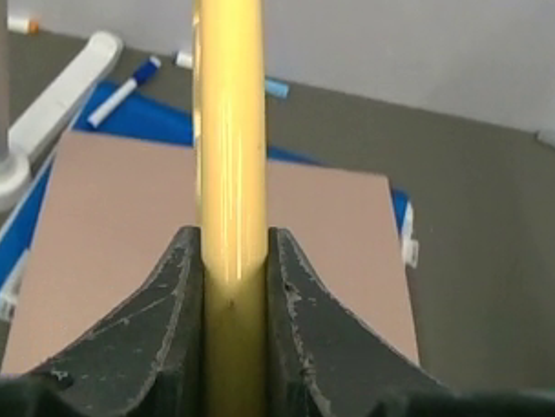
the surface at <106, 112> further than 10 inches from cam yes
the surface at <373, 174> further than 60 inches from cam no
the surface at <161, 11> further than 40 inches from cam no
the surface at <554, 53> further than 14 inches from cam yes
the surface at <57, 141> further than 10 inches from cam yes
